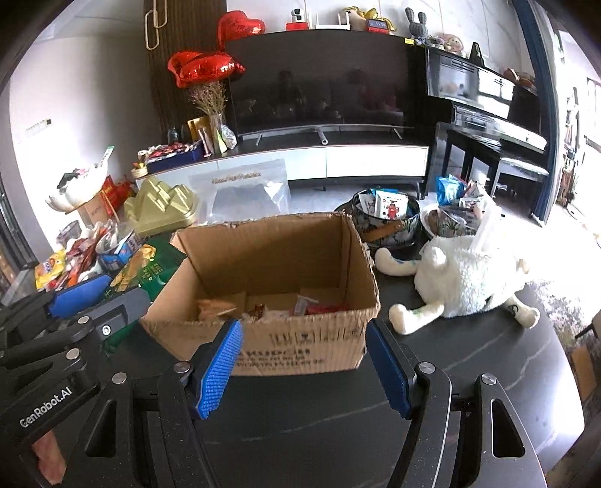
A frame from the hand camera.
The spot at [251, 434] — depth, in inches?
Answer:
8.6 in from the camera.
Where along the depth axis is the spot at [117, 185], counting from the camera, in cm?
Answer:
It's about 186.2 cm away.
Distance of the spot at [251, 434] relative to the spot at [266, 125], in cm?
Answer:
That's roughly 159.3 cm.
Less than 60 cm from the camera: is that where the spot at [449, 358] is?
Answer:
Yep.
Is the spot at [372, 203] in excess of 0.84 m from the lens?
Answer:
Nope.
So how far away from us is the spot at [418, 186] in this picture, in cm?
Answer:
About 137.9 cm.
